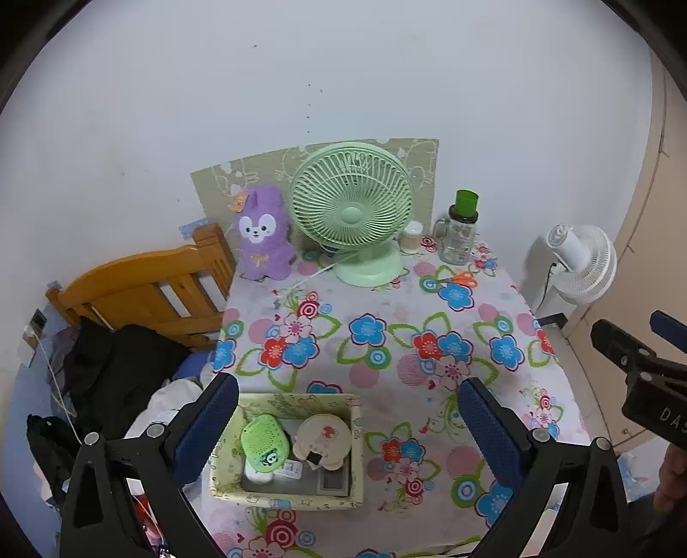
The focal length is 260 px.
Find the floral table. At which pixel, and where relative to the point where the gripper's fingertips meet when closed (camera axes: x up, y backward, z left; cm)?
(387, 344), offset (-5.0, -36.5, -7.8)

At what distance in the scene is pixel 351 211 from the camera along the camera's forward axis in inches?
16.19

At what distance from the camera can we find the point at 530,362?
42.6 cm

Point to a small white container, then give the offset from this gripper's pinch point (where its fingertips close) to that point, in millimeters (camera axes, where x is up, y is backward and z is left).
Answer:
(411, 237), offset (191, -505, -164)

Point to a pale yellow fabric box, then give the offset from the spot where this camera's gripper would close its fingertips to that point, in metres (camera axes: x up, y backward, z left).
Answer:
(357, 423), offset (-0.122, -0.179, -0.014)

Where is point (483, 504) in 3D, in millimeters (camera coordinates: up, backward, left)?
(-315, -273, -212)

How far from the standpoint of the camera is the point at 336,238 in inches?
18.30

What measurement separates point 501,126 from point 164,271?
1.01m

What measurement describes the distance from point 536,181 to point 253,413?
0.94 m

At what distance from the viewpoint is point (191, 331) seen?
2.798 feet

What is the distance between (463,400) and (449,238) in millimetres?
554

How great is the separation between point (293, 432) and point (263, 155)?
55.8 cm

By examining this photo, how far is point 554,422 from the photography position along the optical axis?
333 mm

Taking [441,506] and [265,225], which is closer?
[441,506]

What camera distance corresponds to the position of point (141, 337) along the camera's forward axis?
0.76 m

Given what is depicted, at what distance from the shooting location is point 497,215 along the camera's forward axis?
0.69 meters

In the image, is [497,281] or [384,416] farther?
[497,281]

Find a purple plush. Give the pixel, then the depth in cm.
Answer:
[262, 234], 56.6 cm

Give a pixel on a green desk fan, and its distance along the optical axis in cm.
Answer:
(354, 210), 41.0 cm

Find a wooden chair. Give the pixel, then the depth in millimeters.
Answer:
(142,288), 670 millimeters

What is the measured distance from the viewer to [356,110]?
46.0cm

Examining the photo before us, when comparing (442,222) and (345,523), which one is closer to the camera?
(345,523)

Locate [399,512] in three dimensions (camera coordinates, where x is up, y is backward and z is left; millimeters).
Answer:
(-314, -290, -79)
